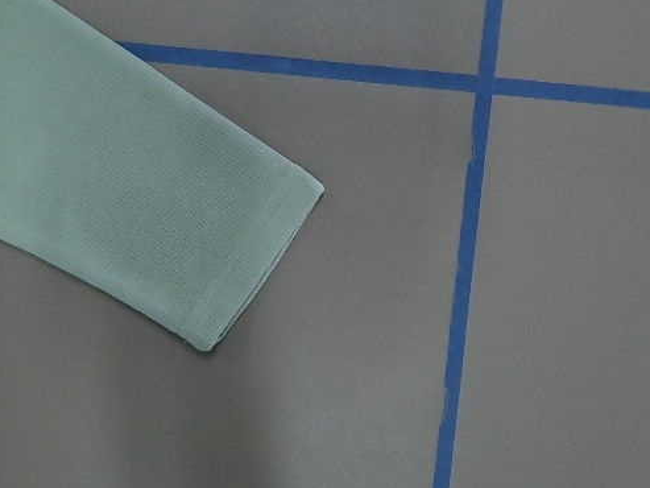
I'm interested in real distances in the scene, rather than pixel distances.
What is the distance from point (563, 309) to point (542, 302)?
0.013m

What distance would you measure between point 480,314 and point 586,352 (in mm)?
68

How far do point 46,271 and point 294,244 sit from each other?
14.9 centimetres

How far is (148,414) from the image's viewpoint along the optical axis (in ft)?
1.195

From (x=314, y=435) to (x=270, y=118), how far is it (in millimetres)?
193

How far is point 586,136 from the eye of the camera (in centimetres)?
36.5

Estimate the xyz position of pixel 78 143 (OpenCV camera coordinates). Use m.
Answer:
(-0.146, -0.060, 0.360)

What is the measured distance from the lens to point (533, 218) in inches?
14.41

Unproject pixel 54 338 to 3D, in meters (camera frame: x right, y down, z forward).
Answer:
(-0.163, 0.057, 0.363)

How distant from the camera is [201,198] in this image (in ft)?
1.188

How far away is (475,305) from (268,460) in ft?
0.513

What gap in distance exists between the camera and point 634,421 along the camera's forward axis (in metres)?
0.369

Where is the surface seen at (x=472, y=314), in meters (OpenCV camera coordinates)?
(0.088, 0.042, 0.366)

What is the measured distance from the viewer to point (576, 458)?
14.53 inches

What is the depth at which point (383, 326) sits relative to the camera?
36.6 cm

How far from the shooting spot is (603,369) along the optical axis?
368 mm

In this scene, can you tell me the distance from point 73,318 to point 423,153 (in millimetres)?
232

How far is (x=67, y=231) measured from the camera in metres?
0.361
